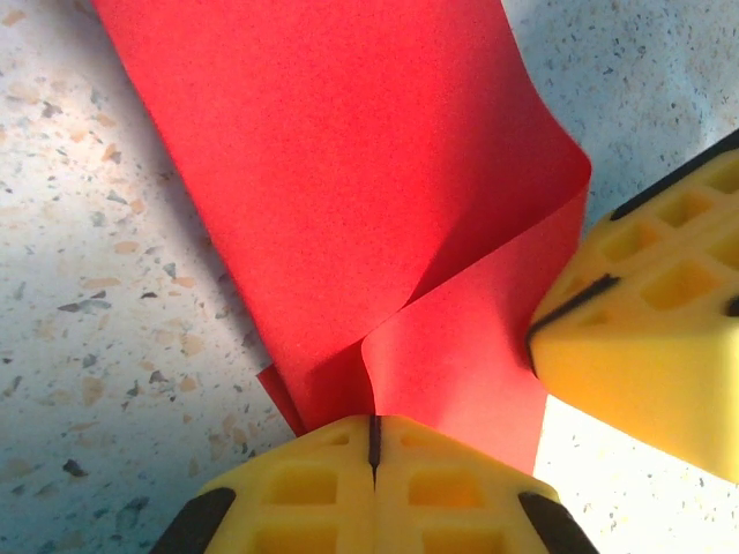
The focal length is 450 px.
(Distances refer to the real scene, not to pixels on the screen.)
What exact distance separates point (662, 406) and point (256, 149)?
3.44 inches

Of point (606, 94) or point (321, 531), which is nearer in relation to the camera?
point (321, 531)

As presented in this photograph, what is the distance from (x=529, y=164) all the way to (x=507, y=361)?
2.09 inches

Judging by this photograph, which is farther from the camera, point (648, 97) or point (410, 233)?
point (648, 97)

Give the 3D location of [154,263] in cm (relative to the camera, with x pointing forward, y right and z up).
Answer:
(7.7, -3.7, 0.2)

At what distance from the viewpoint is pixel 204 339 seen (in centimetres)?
8.1

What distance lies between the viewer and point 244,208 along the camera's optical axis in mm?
83

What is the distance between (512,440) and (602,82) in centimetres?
11.1

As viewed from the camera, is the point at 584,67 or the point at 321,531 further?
the point at 584,67

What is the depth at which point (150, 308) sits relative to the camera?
0.251 ft

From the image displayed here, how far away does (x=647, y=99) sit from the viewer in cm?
15.0

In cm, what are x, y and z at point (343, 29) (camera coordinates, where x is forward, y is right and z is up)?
(9.4, -0.5, 5.2)

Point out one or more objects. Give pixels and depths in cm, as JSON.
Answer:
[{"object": "sheet", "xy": [346, 173], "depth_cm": 9.4}]

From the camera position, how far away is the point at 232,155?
0.271 ft

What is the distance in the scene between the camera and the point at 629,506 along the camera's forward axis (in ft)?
0.465

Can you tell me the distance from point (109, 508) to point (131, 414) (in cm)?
1.5

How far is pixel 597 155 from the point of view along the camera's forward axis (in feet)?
0.448

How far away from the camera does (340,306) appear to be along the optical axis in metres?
0.092
